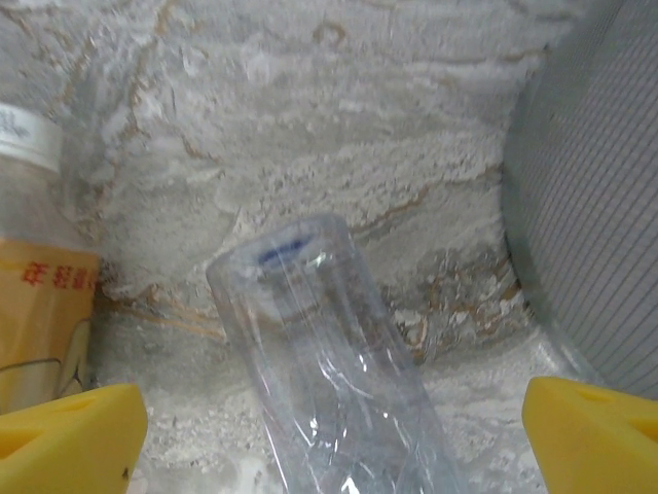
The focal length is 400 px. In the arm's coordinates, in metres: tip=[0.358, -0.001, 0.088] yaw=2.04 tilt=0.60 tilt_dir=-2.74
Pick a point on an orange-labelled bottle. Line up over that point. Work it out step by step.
Orange-labelled bottle: pixel (41, 309)
Where the gripper would land: (325, 361)
Offset right in the picture ≈ -0.085 m
Offset up in the picture ≈ 0.022 m
Picture right, in the arm's axes = (cos(yaw), sin(yaw)) = (cos(2.04), sin(2.04)) = (-0.452, 0.892)
Picture up, in the arm's axes = (-sin(yaw), cos(yaw)) = (-0.892, -0.452)
Move = offset right × picture right + offset up × picture up = -0.085 × (-0.452, 0.892) + 0.022 × (-0.892, -0.452) = (0.019, -0.086) m
New position = tip + move = (0.358, -0.001) + (0.019, -0.086) = (0.377, -0.087) m
Distance to move = √(0.019² + (-0.086)²) = 0.088 m
Already lined up (within 0.02 m)? 0.088 ≥ 0.02, so no
